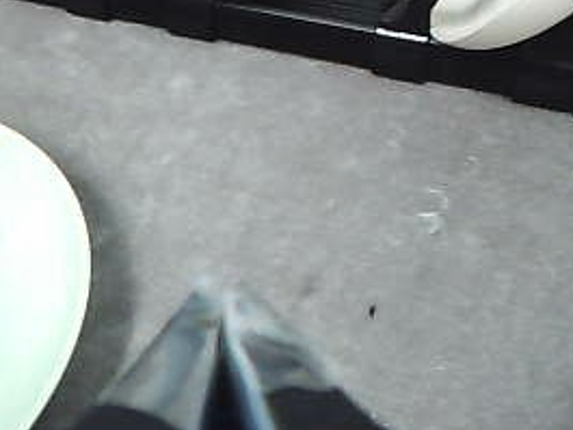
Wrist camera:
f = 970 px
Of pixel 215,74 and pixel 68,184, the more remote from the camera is pixel 215,74.
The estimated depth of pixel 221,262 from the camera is thirty-seven centimetres.
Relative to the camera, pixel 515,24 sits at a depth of thirty-four centimetres.
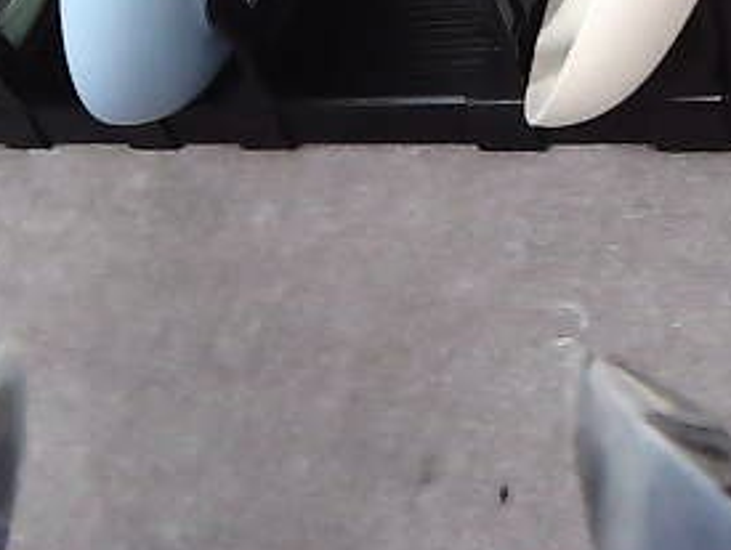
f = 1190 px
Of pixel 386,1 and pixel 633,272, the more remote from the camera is pixel 386,1.
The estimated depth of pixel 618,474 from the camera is twelve centimetres.
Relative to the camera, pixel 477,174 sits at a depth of forty-one centimetres.
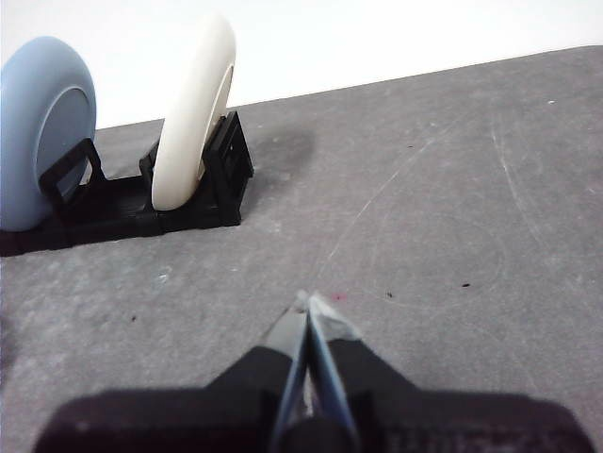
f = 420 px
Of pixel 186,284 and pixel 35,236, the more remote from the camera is pixel 35,236.
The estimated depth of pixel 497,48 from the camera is seventy centimetres.
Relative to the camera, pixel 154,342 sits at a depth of thirty-one centimetres.
